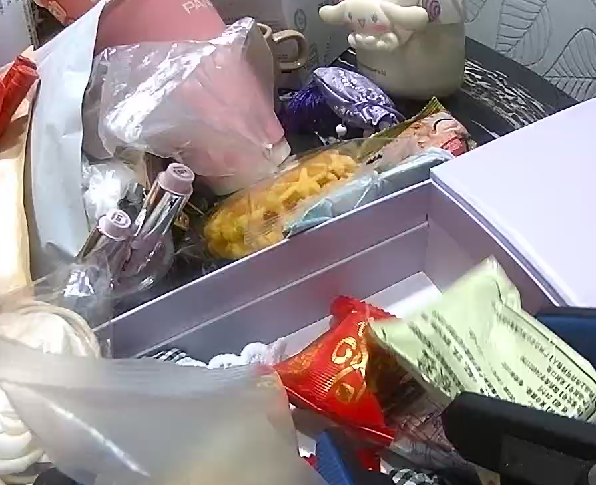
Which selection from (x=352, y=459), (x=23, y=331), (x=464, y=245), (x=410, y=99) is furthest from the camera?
(x=410, y=99)

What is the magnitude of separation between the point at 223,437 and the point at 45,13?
13.13 inches

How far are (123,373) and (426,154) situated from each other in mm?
157

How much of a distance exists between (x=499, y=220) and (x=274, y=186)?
9.7cm

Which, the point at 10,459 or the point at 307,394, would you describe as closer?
the point at 10,459

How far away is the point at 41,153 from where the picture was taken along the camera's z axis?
6.63 inches

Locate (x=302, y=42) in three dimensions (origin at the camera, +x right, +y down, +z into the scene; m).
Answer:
(0.012, -0.169, 0.317)

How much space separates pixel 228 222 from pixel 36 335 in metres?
0.100

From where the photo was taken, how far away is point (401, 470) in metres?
0.114

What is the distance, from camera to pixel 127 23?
0.171m

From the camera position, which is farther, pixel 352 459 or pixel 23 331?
pixel 23 331

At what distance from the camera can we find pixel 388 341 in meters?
0.110

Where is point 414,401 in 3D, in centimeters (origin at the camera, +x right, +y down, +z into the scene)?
(4.0, 5.0, 12.5)

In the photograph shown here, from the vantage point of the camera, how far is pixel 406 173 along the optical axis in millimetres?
173

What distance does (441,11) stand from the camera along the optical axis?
10.22 inches

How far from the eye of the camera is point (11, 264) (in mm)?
150

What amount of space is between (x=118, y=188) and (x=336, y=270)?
0.312 feet

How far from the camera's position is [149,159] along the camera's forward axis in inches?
6.24

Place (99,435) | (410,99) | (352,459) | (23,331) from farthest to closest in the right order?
(410,99), (23,331), (352,459), (99,435)

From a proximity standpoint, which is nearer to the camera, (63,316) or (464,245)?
(63,316)

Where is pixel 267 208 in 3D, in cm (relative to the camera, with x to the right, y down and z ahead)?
(-1.3, -1.5, 17.8)

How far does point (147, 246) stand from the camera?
150mm

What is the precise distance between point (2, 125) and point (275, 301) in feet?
0.576
